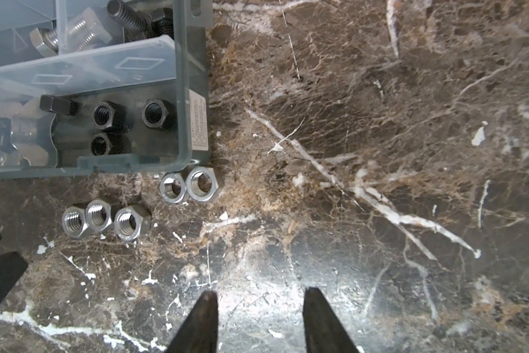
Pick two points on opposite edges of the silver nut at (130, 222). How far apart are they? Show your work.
Actual span ≈ 2.9 cm
Edge pixels: (114, 228), (150, 216)
Span in the image = √((150 - 114)² + (228 - 216)²) = 38 px
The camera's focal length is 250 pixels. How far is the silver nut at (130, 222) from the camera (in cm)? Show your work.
Depth = focal length · actual span / span in the image = 250 · 2.9 / 38 = 19.1 cm
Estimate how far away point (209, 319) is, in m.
0.078
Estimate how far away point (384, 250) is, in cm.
16.5
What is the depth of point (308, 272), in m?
0.175
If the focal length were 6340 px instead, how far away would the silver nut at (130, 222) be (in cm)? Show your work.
Depth = focal length · actual span / span in the image = 6340 · 2.9 / 38 = 483.8 cm
